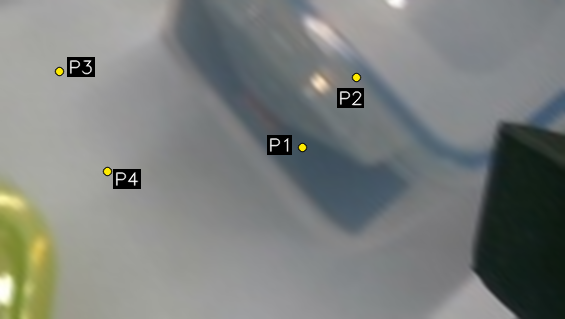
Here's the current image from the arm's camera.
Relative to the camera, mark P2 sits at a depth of 175mm.
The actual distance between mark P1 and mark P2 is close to 44mm.
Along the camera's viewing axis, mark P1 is 214mm out.
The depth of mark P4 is 209mm.
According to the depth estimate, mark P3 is 222mm from the camera.
